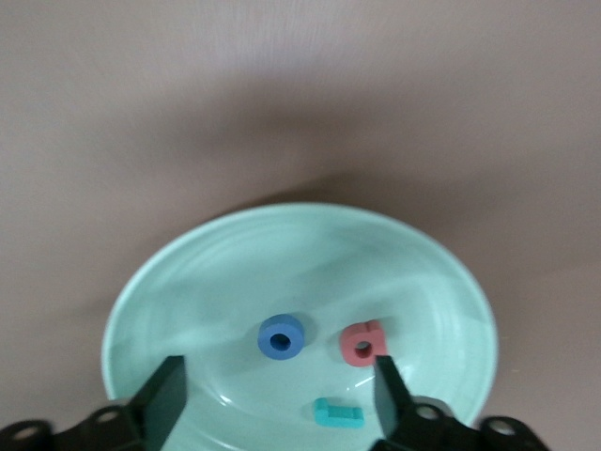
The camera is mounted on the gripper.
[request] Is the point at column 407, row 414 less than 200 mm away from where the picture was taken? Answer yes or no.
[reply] yes
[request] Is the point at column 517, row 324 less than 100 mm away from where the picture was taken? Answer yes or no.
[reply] no
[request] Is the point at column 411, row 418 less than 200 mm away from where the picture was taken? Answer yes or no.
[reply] yes
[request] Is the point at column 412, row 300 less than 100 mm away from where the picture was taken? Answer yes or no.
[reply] no
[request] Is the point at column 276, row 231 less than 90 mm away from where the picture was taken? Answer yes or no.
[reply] no
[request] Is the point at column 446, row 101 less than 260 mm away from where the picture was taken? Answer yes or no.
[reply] yes
